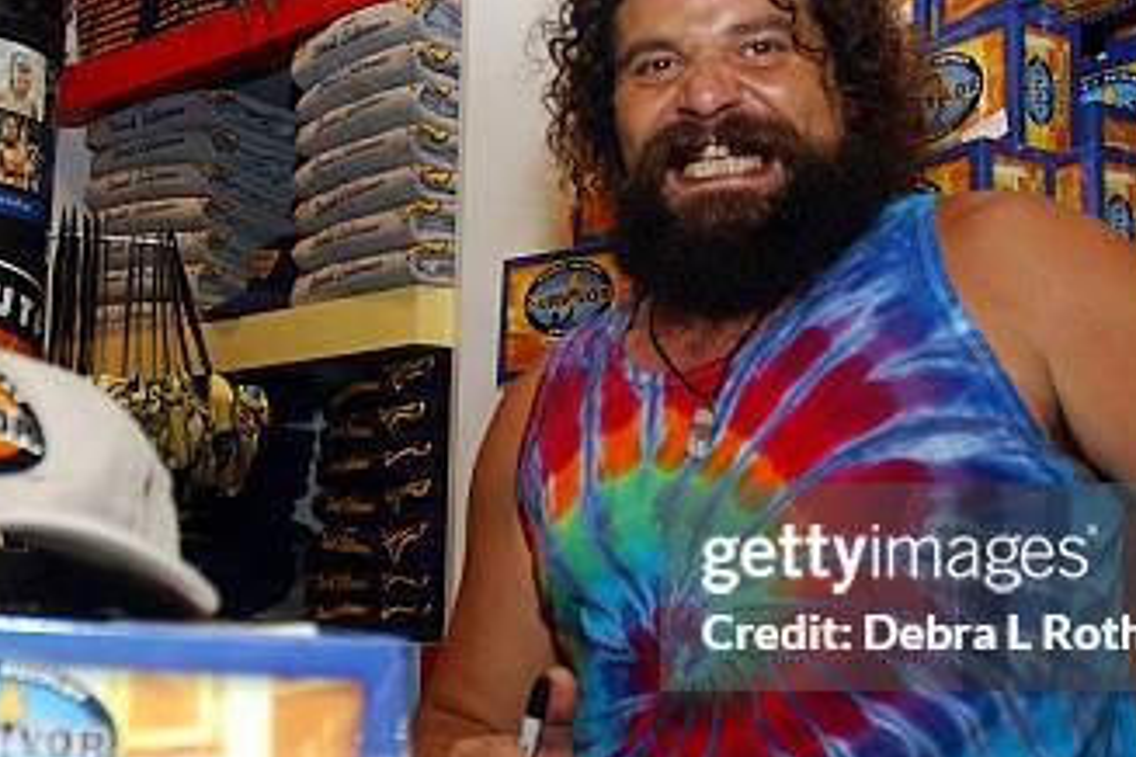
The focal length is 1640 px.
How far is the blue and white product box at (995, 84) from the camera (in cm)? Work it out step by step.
Endpoints: (933, 62), (1076, 62)
Physical span ≈ 16.5 cm
Span in the image = 1076 − 933 = 143 px
Depth = focal length × physical span / span in the image = 1640 × 16.5 / 143 = 189.2 cm
